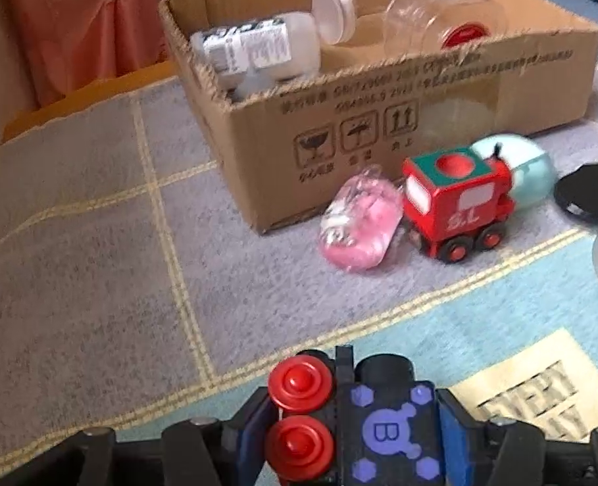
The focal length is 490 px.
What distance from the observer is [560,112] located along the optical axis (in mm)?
282

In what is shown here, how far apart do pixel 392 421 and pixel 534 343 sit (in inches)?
3.87

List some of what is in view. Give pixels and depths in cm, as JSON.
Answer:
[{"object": "black toy train car", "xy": [361, 433], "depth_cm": 12.3}]

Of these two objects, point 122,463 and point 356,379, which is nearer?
point 122,463

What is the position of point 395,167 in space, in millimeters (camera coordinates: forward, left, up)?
(258, -51, 41)

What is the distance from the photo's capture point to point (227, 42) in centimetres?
29.6

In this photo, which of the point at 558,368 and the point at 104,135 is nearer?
the point at 558,368

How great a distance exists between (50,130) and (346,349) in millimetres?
334

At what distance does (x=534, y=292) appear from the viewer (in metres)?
0.21

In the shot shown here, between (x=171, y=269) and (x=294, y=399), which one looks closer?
(x=294, y=399)

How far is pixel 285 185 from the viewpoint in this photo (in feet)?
0.77

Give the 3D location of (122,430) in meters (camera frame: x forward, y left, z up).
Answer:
(0.178, 0.073, -0.073)

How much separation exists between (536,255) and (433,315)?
2.62 inches

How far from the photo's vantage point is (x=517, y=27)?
32.3 centimetres

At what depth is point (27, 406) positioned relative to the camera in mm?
187

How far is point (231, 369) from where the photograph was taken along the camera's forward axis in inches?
7.75

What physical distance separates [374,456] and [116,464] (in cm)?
6.7

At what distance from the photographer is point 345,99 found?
0.22 meters
